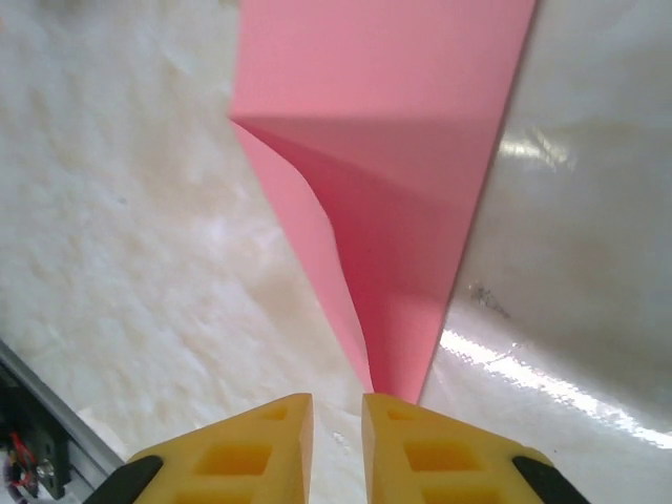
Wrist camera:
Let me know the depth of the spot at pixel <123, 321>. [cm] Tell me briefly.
Around 23 centimeters.
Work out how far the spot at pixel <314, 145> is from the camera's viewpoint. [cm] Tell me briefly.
Close to 13 centimeters.
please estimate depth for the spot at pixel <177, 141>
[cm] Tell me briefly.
17 centimeters.
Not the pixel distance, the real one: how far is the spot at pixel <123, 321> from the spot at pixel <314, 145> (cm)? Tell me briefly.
Roughly 16 centimeters in a straight line.
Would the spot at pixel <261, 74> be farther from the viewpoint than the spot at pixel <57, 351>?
no
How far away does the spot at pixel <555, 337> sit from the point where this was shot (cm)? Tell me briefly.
Approximately 10 centimeters.
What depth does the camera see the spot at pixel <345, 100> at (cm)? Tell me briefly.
The spot at pixel <345, 100> sits about 12 centimeters away.
